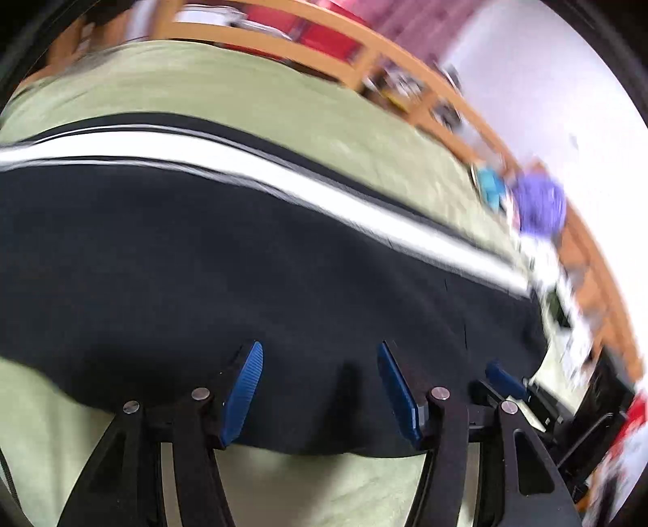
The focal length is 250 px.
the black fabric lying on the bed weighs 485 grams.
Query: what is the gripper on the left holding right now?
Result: it isn't holding anything; its jaws are open above the dark fabric.
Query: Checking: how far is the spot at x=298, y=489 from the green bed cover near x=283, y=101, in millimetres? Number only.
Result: 560
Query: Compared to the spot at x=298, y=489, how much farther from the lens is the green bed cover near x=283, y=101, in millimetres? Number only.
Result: 290
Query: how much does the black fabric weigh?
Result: 485 grams
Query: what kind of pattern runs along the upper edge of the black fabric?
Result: stripe
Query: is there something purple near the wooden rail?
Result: yes, there's a purple bundle by the rail on the right.
